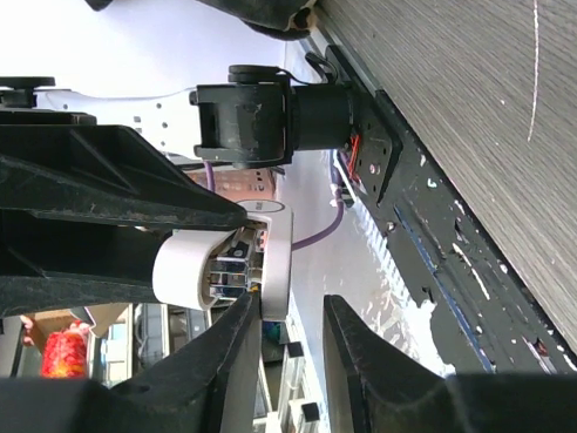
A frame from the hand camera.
the spot at pixel (x=312, y=94) depth value = 43.7 cm
Euclidean the spot at pixel (x=517, y=185)–the spot at pixel (x=513, y=14) = 9.1 cm
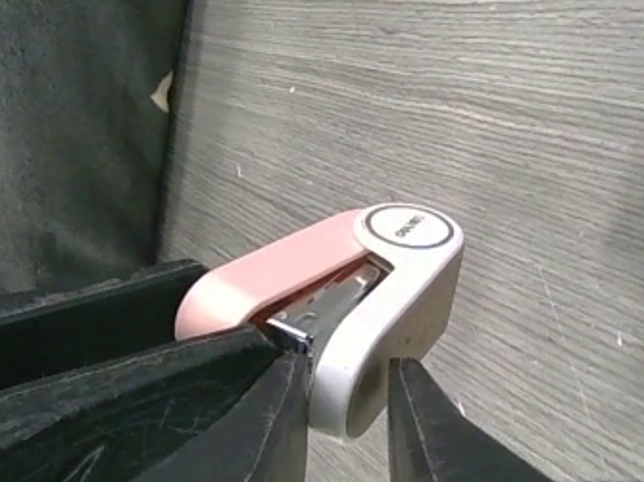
the spot at pixel (x=537, y=29) depth value = 22.5 cm
Euclidean the spot at pixel (x=68, y=421)–the spot at pixel (x=272, y=285) = 4.9 cm
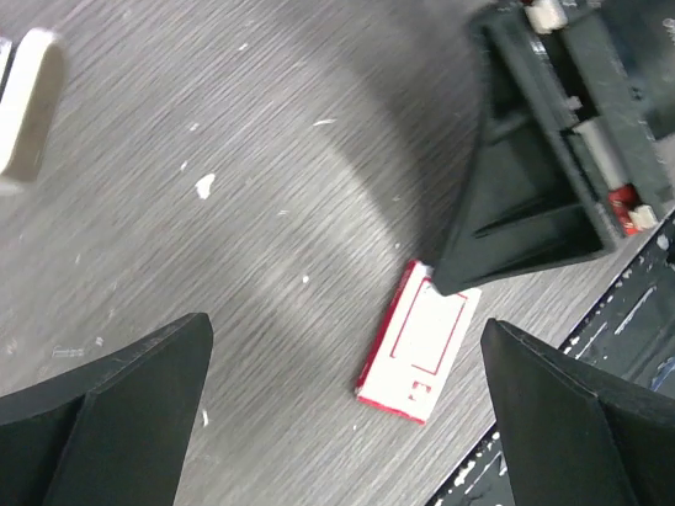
the spot at pixel (x=424, y=251) depth value = 24.7 cm
Euclidean the spot at pixel (x=424, y=251)–the spot at pixel (x=47, y=441) = 19.9 cm
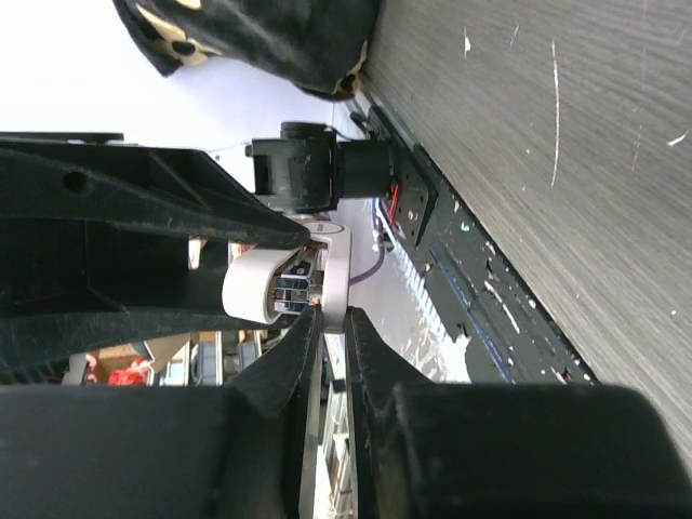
the spot at pixel (x=574, y=34) depth value = 21.9 cm
Euclidean the spot at pixel (x=607, y=294)–the spot at pixel (x=173, y=373) = 433.9 cm
